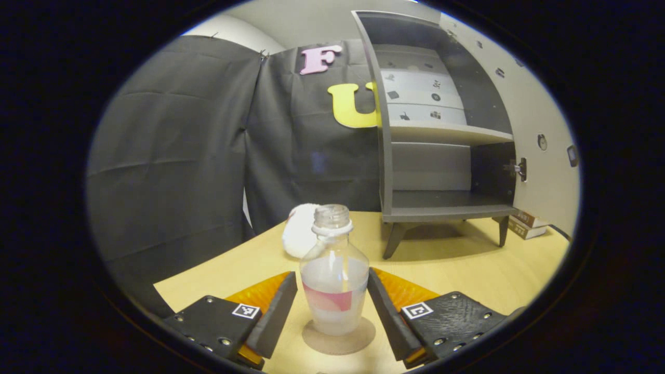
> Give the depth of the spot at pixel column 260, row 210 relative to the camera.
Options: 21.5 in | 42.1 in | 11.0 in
42.1 in
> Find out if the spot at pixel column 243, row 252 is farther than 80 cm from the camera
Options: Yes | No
No
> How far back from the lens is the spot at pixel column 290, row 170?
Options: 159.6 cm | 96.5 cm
96.5 cm
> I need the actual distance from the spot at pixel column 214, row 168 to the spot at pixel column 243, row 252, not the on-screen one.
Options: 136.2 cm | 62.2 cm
62.2 cm
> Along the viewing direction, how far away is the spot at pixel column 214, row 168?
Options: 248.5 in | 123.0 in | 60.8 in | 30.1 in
30.1 in
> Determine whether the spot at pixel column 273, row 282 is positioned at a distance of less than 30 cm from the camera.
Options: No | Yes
Yes
